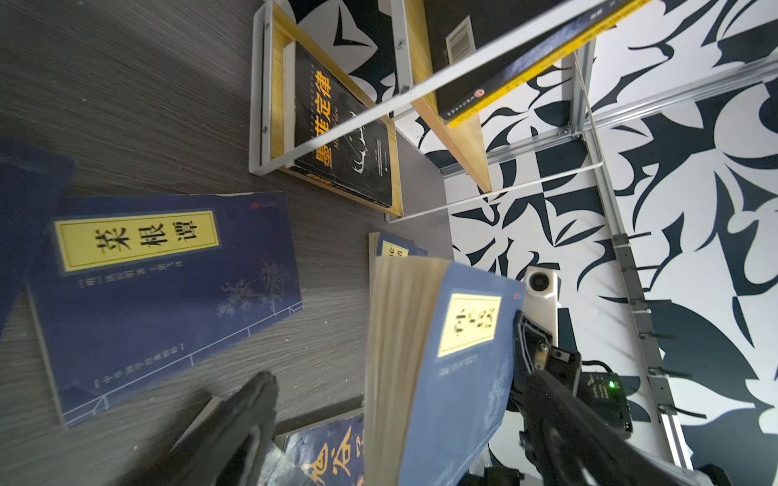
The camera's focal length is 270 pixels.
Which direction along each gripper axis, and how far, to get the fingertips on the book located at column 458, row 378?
right 34 millimeters, down 46 millimeters and forward 38 millimeters

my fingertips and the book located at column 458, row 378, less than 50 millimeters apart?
no

